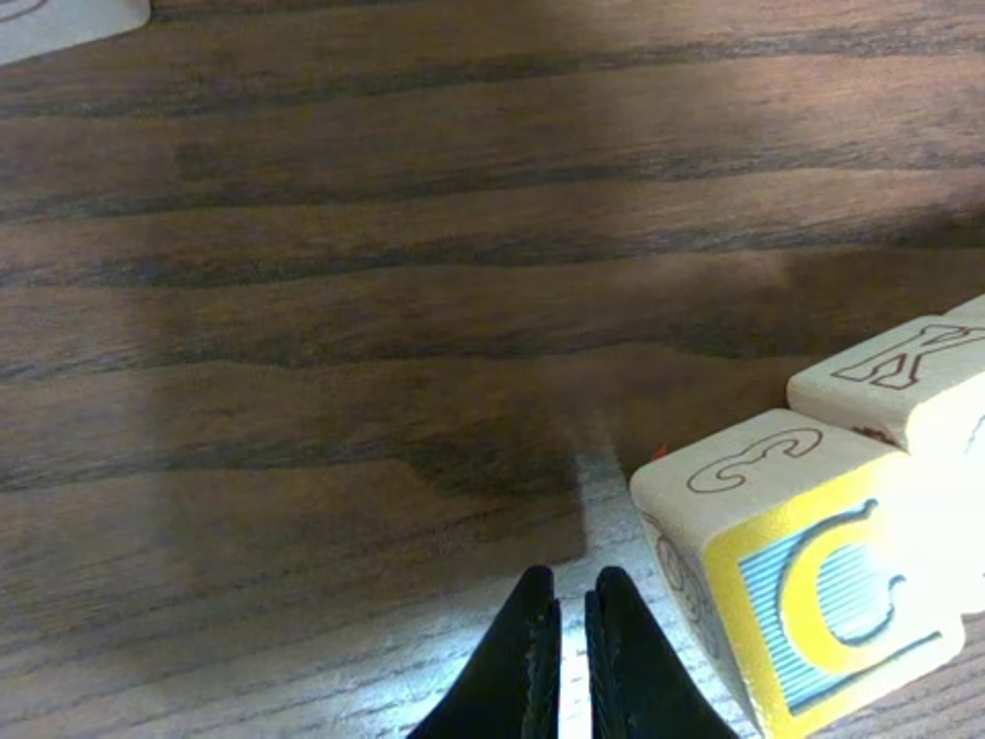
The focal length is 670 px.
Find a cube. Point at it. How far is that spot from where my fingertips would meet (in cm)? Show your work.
Where the fingertips would meet: pixel (559, 605), depth ≈ 9.5 cm
Cube: pixel (770, 503), depth ≈ 7.8 cm
Ahead = object depth - fingertip depth = 7.8 - 9.5 = -1.7 cm
Right of the fingertips ≈ 2.5 cm
Down from the fingertips ≈ -1.8 cm
Distance = √(ahead² + right² + down²) = √((-1.7)² + 2.5² + (-1.8)²) = 3.5 cm
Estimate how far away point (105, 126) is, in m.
0.087
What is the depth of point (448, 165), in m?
0.096
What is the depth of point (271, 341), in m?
0.094
